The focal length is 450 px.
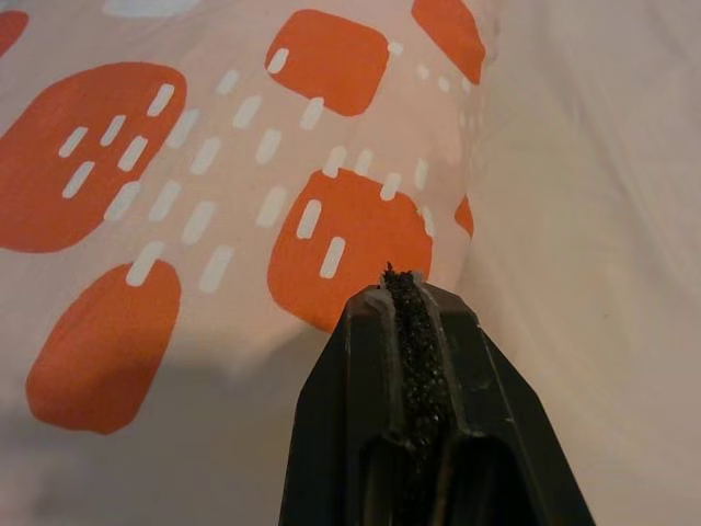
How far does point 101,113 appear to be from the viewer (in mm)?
171

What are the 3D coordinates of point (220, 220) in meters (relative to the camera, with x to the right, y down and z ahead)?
(-0.044, -0.013, 0.149)

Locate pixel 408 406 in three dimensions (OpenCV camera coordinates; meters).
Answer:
(0.008, 0.021, 0.063)

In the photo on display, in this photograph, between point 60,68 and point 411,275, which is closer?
point 411,275

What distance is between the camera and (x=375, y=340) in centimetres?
7.3

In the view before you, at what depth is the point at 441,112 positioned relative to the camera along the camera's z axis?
0.193 m

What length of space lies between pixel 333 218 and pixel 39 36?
14.9 cm

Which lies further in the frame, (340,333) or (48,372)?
(48,372)

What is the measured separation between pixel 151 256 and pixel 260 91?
87 millimetres

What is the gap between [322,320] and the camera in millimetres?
136

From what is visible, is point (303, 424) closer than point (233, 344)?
Yes

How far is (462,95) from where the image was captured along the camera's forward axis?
0.201 metres

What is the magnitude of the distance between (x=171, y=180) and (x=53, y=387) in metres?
0.075

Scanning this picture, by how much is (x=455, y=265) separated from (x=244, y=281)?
0.075 meters

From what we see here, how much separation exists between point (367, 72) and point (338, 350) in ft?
0.525

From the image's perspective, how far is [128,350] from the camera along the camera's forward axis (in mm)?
125

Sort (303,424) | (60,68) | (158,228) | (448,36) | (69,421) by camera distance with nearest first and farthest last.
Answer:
1. (303,424)
2. (69,421)
3. (158,228)
4. (60,68)
5. (448,36)

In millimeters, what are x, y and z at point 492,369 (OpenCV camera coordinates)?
(22, 17, 68)

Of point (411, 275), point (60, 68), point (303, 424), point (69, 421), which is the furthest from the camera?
point (60, 68)

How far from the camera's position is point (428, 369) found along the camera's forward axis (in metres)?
0.068

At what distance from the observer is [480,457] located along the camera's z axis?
0.060 meters

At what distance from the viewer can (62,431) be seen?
115 millimetres
